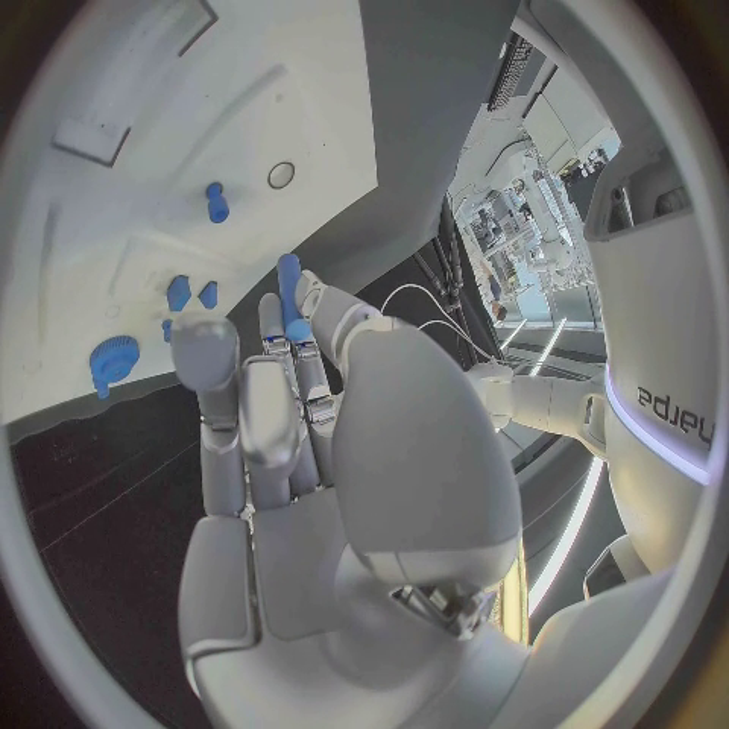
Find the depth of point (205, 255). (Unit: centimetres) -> Maybe 14.1cm.
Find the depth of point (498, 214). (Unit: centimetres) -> Maybe 241.1cm.
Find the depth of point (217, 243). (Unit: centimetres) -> Maybe 14.1cm.
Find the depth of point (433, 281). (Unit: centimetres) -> Maybe 62.9cm.
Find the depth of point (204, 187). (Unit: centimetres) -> Maybe 9.1cm.
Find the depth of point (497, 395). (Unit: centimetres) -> Maybe 36.9cm.
